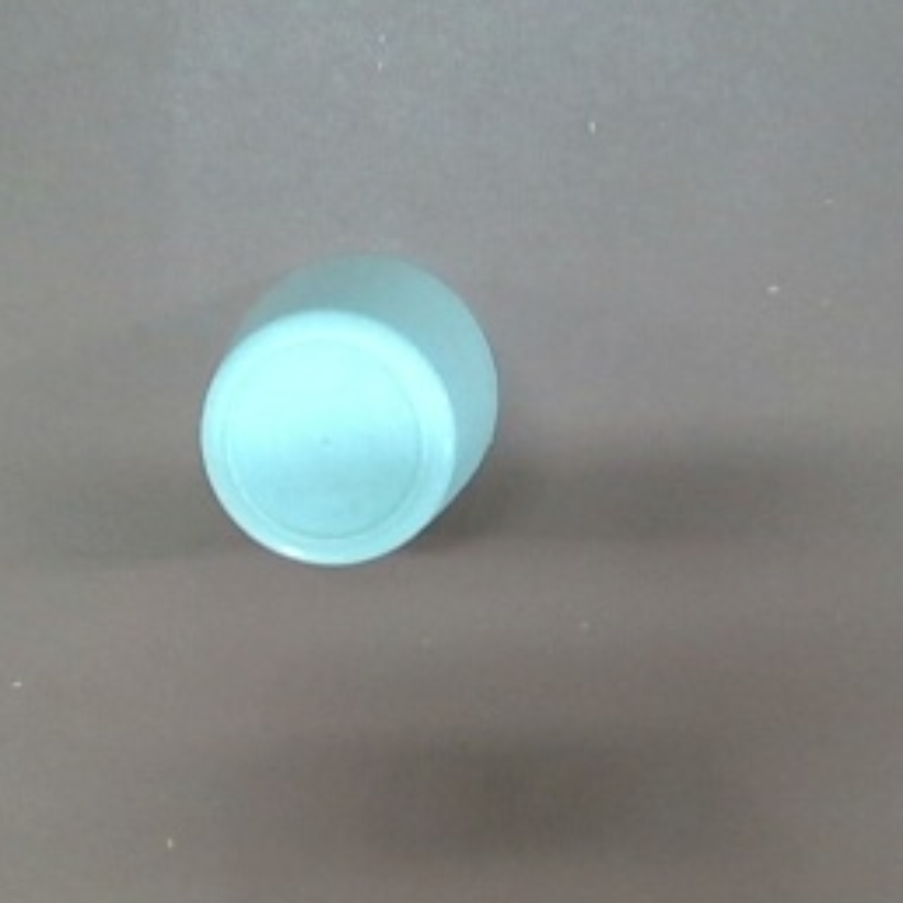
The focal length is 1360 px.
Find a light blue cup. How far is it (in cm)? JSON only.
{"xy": [351, 400], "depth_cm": 29.5}
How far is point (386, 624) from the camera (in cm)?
39.6
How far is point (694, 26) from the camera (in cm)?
34.7
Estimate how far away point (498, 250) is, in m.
0.36
